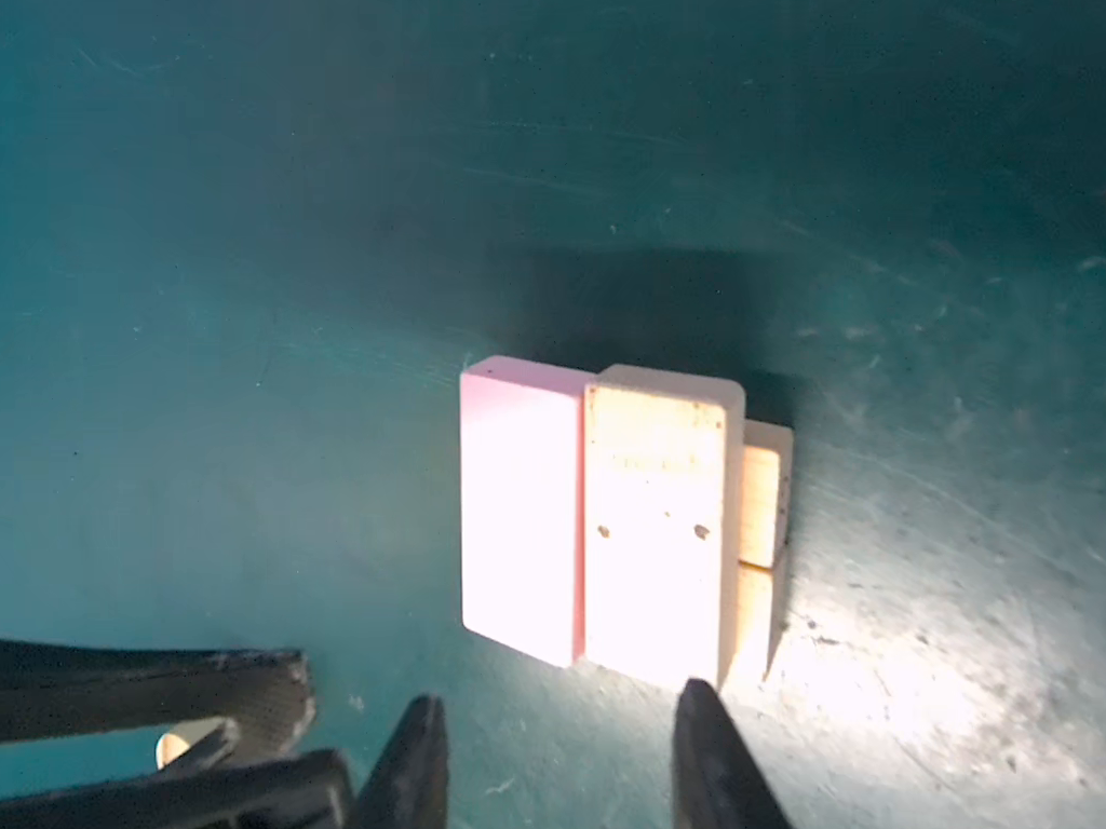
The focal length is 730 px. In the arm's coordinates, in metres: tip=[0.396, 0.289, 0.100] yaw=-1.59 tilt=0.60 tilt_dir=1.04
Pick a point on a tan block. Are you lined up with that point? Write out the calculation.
Tan block: at (658, 419)
Where the gripper would land if it went straight down: (678, 547)
Offset right in the picture ≈ -0.004 m
Offset up in the picture ≈ 0.023 m
Picture right, in the arm's axes = (cos(yaw), sin(yaw)) = (cos(-1.59), sin(-1.59)) = (-0.019, -1.000)
Picture up, in the arm's axes = (-sin(yaw), cos(yaw)) = (1.000, -0.019)
Move = offset right × picture right + offset up × picture up = -0.004 × (-0.019, -1.000) + 0.023 × (1.000, -0.019) = (0.023, 0.004) m
Target = tip + move = (0.396, 0.289) + (0.023, 0.004) = (0.419, 0.293) m
Length of the move = √(0.023² + 0.004²) = 0.023 m
Lined up (within 0.02 m)? 0.023 ≥ 0.02, so no
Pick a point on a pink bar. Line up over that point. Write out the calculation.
Pink bar: at (522, 402)
Where the gripper would land if it went straight down: (678, 547)
Offset right in the picture ≈ -0.034 m
Offset up in the picture ≈ 0.022 m
Picture right, in the arm's axes = (cos(yaw), sin(yaw)) = (cos(-1.59), sin(-1.59)) = (-0.019, -1.000)
Picture up, in the arm's axes = (-sin(yaw), cos(yaw)) = (1.000, -0.019)
Move = offset right × picture right + offset up × picture up = -0.034 × (-0.019, -1.000) + 0.022 × (1.000, -0.019) = (0.023, 0.034) m
Target = tip + move = (0.396, 0.289) + (0.023, 0.034) = (0.419, 0.323) m
Length of the move = √(0.023² + 0.034²) = 0.041 m
Lined up before moving (within 0.02 m)? 0.041 ≥ 0.02, so no
